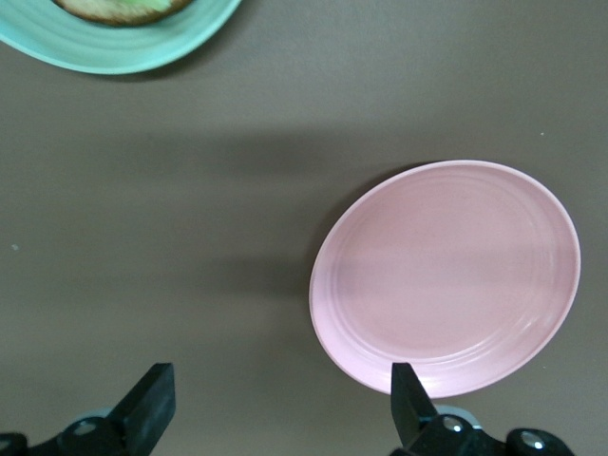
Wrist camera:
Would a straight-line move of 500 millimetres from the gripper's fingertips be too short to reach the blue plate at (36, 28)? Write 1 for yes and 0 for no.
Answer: 0
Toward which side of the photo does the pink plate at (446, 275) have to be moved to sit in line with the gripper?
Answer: left
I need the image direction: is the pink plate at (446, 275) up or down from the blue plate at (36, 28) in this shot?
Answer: down
